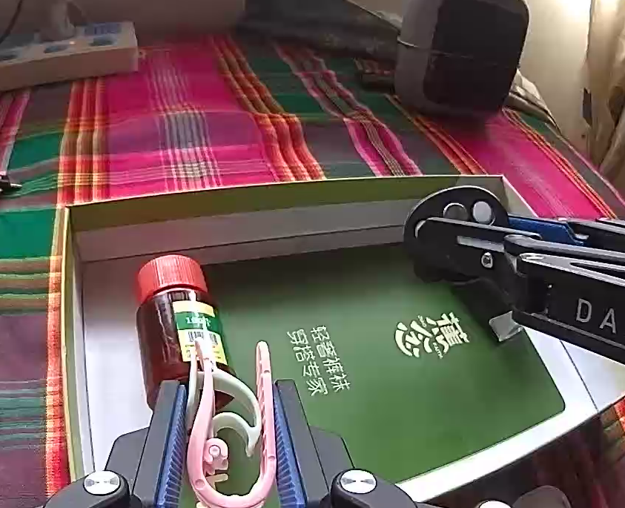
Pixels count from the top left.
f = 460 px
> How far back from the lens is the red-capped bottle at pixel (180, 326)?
Depth: 14.8 cm.
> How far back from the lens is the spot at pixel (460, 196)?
Depth: 18.8 cm.
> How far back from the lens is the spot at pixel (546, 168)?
Depth: 37.7 cm.
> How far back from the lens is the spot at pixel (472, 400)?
Depth: 18.8 cm.
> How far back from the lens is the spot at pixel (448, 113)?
Depth: 38.1 cm.
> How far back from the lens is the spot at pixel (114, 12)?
Depth: 39.4 cm.
